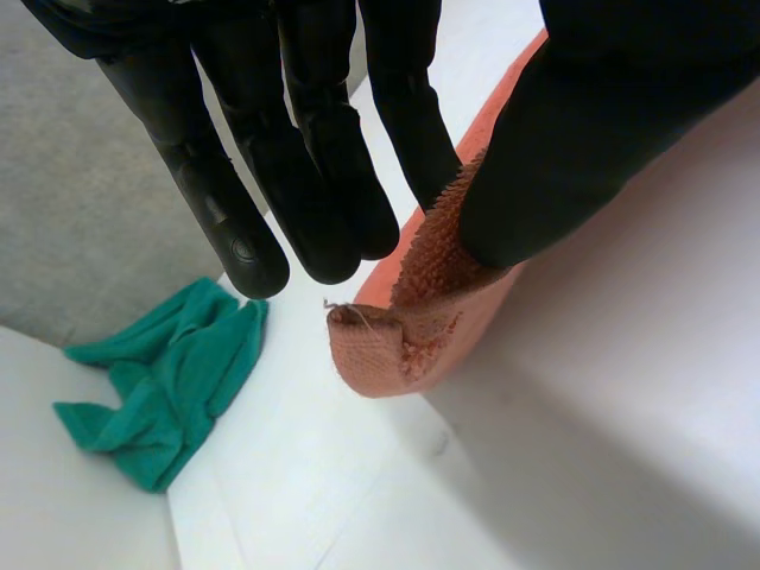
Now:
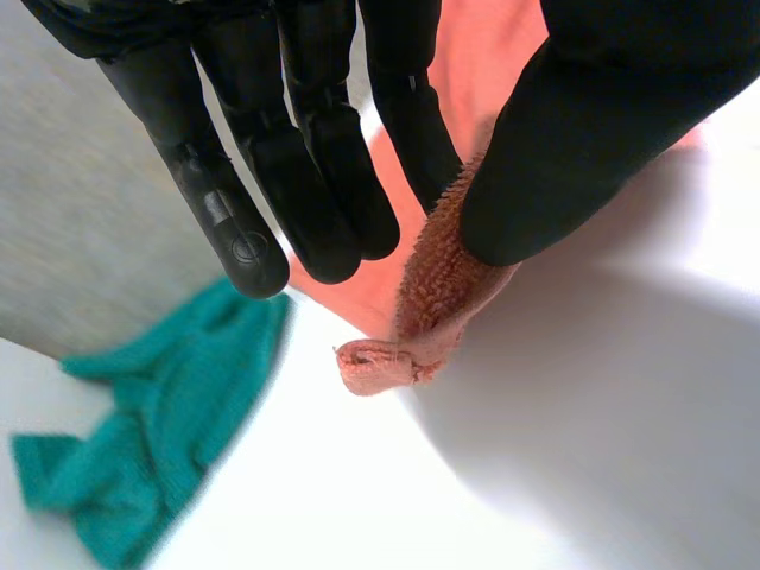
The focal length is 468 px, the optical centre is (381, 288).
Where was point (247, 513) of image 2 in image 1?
[254, 436]
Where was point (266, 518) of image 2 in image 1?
[270, 436]
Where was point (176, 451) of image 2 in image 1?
[195, 405]
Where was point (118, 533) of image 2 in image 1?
[152, 464]
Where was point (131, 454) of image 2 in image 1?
[161, 408]
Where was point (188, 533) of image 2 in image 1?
[205, 459]
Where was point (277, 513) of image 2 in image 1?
[277, 431]
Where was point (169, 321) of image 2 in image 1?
[153, 316]
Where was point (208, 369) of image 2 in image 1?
[212, 351]
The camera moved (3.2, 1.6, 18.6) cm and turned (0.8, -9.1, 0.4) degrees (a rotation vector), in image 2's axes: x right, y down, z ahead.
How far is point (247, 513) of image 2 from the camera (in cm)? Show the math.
Match in image 1: (254, 436)
Lens distortion: small
With the camera's turn undone = (254, 436) rotated by (-0.8, 9.1, -0.4) degrees = (332, 439)
Shift in x = 332 - 247 = 85 px
Pixels from centre = 332 - 381 = -49 px
Depth = (focal length * move right - pixels from centre * move ahead) / shift = (468 * 3.2 - (-49) * 18.6) / 85 = (1497.6 - (-911.4)) / 85 = 2409 / 85 = 28.3 cm
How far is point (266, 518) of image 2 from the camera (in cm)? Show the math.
Match in image 1: (270, 436)
Lens distortion: small
With the camera's turn undone = (270, 436) rotated by (-0.8, 9.1, -0.4) degrees = (347, 440)
Shift in x = 347 - 266 = 81 px
Pixels from centre = 347 - 381 = -34 px
Depth = (focal length * move right - pixels from centre * move ahead) / shift = (468 * 3.2 - (-34) * 18.6) / 81 = (1497.6 - (-632.4)) / 81 = 2130 / 81 = 26.3 cm
